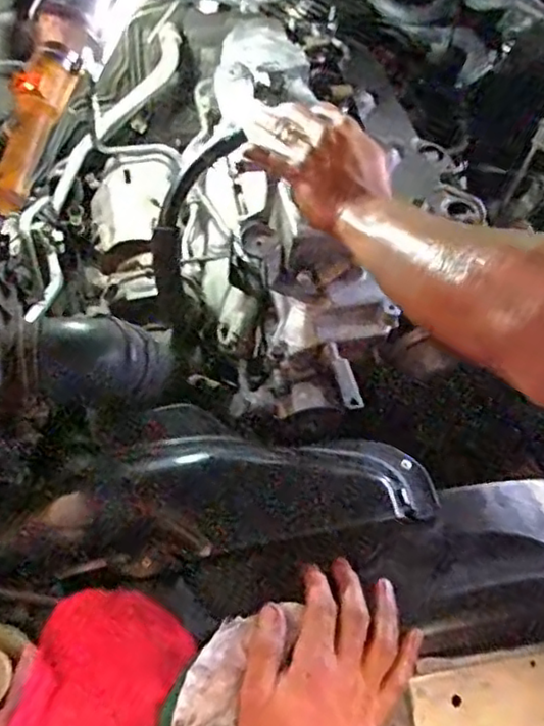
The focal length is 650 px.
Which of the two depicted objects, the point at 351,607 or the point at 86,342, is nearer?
the point at 351,607

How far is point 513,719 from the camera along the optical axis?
20.74 inches

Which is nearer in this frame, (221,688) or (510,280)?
(510,280)

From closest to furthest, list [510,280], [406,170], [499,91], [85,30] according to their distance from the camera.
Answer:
1. [510,280]
2. [85,30]
3. [406,170]
4. [499,91]

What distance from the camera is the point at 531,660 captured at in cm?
53.7

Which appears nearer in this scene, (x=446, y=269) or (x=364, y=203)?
(x=446, y=269)

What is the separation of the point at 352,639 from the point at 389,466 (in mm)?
144

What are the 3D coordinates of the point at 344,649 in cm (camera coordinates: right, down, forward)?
(4.9, 19.9, 47.0)

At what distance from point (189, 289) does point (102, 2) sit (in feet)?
1.040

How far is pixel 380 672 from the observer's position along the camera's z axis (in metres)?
0.474

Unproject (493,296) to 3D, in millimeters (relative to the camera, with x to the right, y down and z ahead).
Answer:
(125, -39, 377)

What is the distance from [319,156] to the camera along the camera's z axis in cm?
55.1

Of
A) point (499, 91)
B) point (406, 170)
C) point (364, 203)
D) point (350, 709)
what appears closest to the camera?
point (350, 709)

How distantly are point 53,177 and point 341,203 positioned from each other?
56.8 cm

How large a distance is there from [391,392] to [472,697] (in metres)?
0.259

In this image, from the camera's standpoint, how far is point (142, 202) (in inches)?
32.78

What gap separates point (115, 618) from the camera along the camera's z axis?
1.600 feet

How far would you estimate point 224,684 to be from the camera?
0.467 meters

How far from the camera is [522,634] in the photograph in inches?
21.14

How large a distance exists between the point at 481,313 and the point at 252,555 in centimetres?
26.5

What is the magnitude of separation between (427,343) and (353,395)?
9.3 centimetres

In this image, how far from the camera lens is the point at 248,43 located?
77.7cm

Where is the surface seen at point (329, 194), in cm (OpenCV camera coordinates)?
(4.8, -14.6, 55.1)
